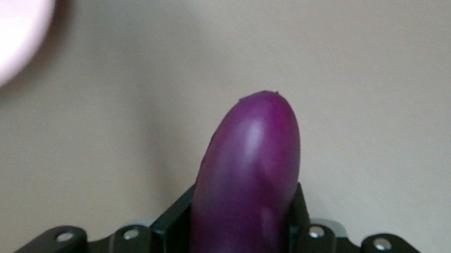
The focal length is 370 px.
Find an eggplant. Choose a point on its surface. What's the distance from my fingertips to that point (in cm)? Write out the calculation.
Where the fingertips would meet: at (243, 217), depth: about 16.4 cm
Eggplant: at (248, 177), depth: about 12.1 cm
Forward = object depth - fingertip depth = 12.1 - 16.4 = -4.3 cm
Right of the fingertips: about 0.4 cm
Down from the fingertips: about -3.0 cm
Straight-line distance = sqrt(forward^2 + right^2 + down^2) = sqrt((-4.3)^2 + 0.4^2 + (-3.0)^2) = 5.3 cm
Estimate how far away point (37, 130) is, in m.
0.32
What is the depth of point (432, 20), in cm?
34.6
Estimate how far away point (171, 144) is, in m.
0.33
